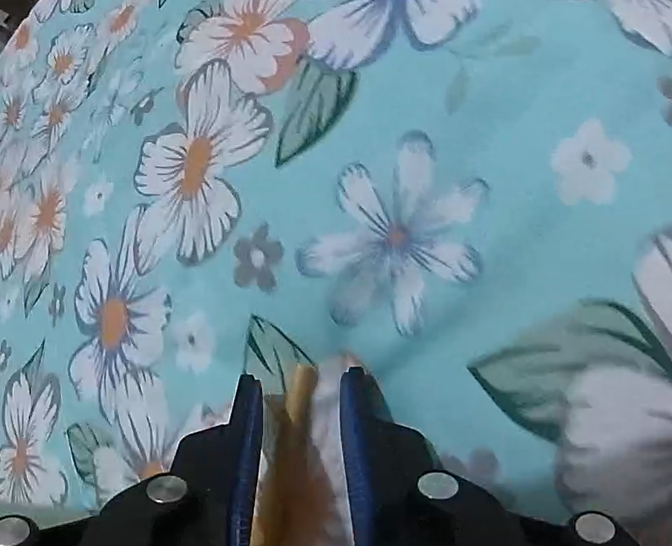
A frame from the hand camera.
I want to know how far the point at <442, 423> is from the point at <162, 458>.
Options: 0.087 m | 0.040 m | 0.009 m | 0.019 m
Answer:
0.087 m
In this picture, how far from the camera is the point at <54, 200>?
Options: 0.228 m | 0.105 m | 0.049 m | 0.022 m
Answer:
0.228 m
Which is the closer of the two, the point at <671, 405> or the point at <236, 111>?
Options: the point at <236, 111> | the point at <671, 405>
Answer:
the point at <671, 405>
